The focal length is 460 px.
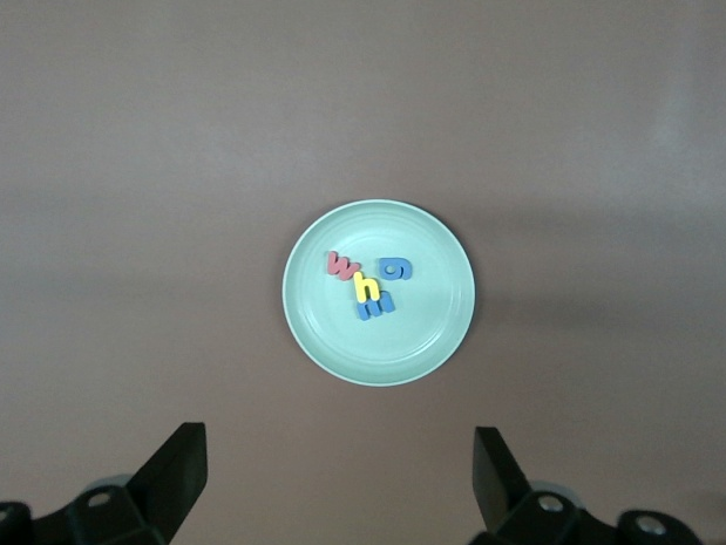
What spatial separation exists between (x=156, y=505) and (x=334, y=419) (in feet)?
1.404

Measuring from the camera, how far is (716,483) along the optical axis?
505mm

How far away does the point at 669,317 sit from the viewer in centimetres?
47.5

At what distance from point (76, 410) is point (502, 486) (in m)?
0.597

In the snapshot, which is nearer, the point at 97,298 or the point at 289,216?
the point at 289,216

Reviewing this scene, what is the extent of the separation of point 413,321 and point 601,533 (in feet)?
1.288

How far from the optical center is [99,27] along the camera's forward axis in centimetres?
47.0

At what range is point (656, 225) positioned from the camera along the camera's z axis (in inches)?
18.09

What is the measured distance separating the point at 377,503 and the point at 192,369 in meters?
0.273

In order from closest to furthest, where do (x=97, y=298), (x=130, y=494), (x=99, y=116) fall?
(x=130, y=494) < (x=99, y=116) < (x=97, y=298)

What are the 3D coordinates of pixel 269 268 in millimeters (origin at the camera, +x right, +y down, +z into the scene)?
(-103, -4, 502)

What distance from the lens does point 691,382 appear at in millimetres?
486

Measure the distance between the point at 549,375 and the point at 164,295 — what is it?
44.1 centimetres

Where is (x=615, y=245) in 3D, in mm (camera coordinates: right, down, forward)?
(262, -28, 466)

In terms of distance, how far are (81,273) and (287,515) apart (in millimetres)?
379

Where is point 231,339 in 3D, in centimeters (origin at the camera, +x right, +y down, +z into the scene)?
(-15.0, 7.7, 52.1)

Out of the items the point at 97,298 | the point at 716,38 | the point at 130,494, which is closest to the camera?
the point at 130,494

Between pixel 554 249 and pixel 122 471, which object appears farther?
pixel 122 471

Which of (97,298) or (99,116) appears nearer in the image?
(99,116)

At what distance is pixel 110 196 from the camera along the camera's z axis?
50.1 cm

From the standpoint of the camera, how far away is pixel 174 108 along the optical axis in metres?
0.478

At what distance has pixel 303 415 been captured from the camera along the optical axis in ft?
1.744

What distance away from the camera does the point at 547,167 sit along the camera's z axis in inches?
18.02
